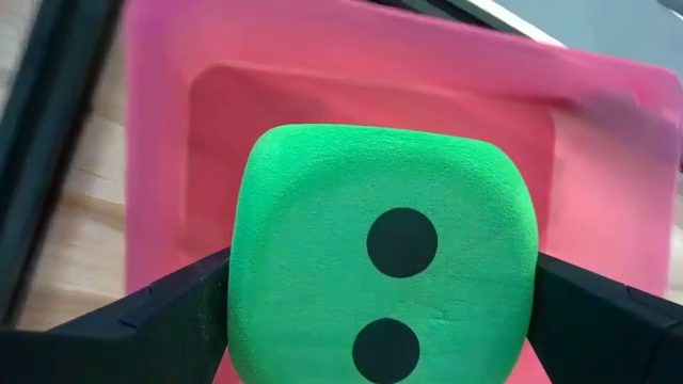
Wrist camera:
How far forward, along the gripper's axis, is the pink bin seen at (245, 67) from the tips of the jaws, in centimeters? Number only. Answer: 8.8
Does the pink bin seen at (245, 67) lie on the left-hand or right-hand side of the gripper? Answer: left
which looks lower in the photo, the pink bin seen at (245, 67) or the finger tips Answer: the finger tips
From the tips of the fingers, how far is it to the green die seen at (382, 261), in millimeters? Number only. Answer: 27
